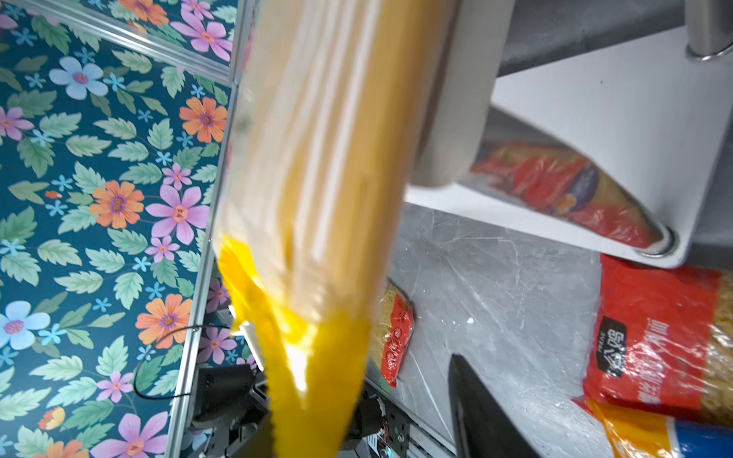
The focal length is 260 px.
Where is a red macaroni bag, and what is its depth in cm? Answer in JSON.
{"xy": [660, 366], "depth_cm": 21.9}
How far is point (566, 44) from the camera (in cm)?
36.7
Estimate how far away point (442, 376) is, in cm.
46.5
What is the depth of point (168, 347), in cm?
63.1
